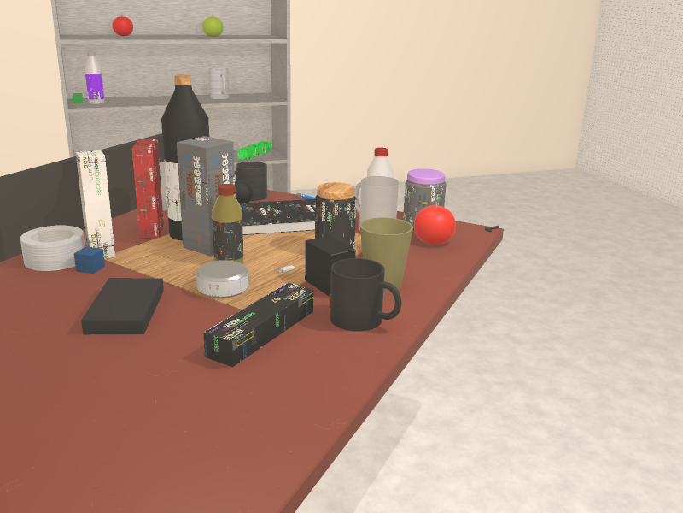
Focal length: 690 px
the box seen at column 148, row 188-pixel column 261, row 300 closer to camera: pixel column 261, row 300
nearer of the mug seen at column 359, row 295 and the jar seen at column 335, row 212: the mug
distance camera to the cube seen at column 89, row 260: 1.2m
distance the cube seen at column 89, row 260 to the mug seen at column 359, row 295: 0.5m
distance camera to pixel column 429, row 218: 1.3m
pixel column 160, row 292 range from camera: 1.1m
